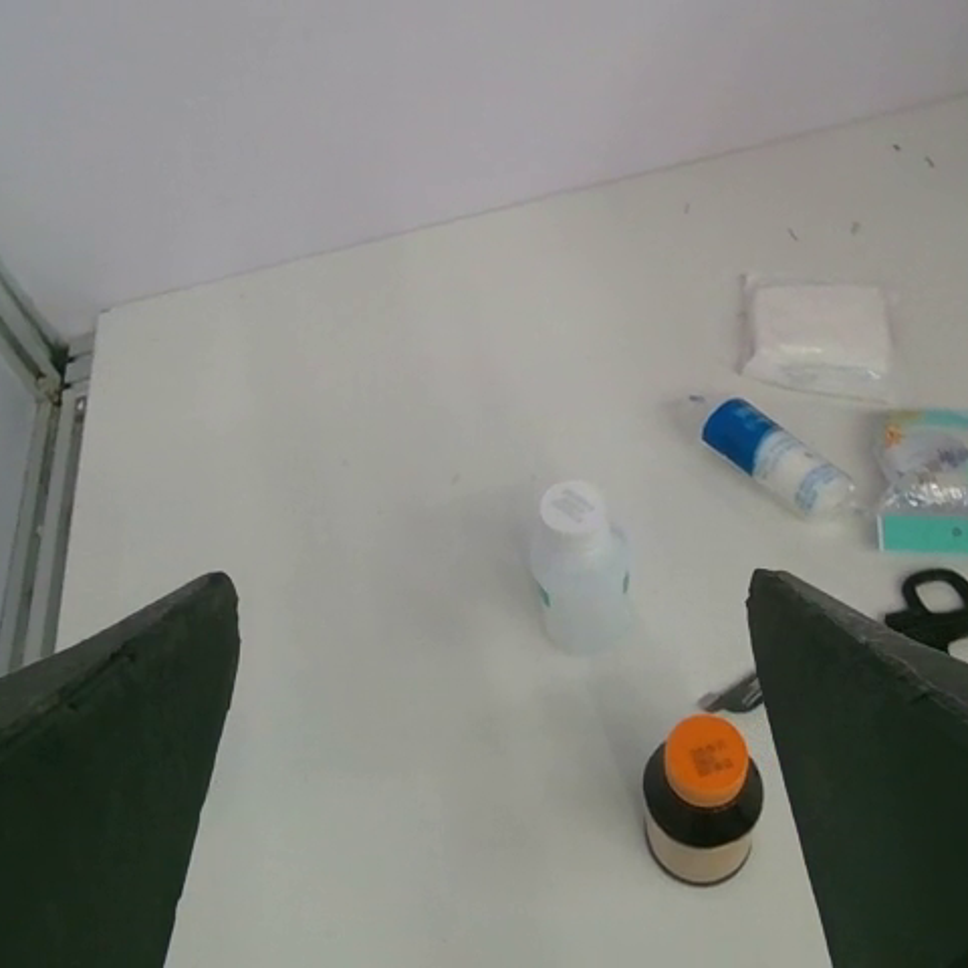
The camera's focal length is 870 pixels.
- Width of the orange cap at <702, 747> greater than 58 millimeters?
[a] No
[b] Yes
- [a]
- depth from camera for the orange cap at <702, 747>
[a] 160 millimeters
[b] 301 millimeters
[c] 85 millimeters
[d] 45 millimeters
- [b]
